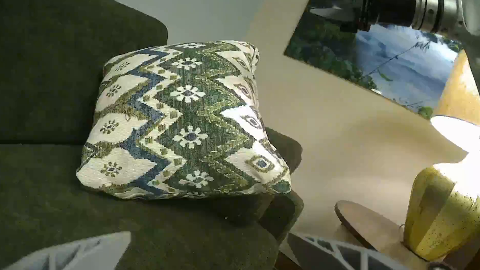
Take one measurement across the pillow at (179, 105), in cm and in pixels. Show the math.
True span ≈ 32.4 cm
Edges: (176, 44), (184, 197)
Span in the image = √((184 − 176)² + (197 − 44)²) = 153 px
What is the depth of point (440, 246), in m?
0.704
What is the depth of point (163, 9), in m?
1.165
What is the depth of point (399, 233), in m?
0.957
